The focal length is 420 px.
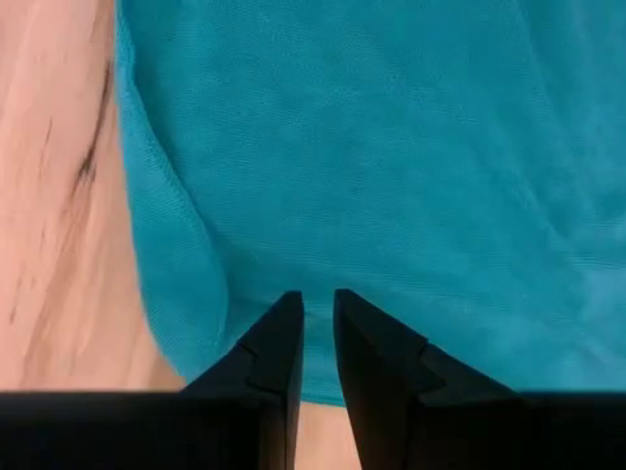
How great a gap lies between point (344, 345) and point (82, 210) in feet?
0.443

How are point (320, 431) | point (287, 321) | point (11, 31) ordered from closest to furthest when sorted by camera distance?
point (287, 321), point (11, 31), point (320, 431)

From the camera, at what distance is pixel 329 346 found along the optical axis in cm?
19.3

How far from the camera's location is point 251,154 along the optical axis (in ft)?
0.602

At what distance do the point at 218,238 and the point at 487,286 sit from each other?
0.131 m

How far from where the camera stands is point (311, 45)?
18.4 centimetres

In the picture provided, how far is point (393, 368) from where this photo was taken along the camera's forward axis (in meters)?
0.067

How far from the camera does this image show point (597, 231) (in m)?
0.222

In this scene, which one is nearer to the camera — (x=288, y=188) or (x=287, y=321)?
(x=287, y=321)

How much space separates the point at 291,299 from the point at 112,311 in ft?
0.383

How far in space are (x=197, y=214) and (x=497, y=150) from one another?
0.143 m

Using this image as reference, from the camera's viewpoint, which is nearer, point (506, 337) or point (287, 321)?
point (287, 321)

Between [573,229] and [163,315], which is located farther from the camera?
[573,229]

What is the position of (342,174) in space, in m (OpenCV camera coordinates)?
(0.013, -0.027, 0.193)

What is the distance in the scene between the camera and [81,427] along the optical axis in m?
0.034

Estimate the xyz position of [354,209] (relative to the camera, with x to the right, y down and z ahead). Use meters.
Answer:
(0.018, -0.012, 0.195)

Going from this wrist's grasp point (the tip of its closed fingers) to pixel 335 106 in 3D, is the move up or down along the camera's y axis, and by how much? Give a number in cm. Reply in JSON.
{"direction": "up", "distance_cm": 7.7}

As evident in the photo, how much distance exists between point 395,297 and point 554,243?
0.281ft

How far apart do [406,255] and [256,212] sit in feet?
0.239

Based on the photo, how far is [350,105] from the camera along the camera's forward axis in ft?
0.625

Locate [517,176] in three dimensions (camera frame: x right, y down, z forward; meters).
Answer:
(0.098, -0.028, 0.210)

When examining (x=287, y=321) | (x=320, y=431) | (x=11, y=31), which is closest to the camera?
(x=287, y=321)

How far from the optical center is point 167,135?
175 mm

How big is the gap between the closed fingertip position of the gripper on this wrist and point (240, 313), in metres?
0.086

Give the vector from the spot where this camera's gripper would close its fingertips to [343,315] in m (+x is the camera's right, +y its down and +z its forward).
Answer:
(0.004, -0.003, -0.016)

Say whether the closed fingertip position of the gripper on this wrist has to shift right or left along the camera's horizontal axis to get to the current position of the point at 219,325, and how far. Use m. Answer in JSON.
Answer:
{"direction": "left", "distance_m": 0.043}

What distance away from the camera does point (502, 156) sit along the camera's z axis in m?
0.208
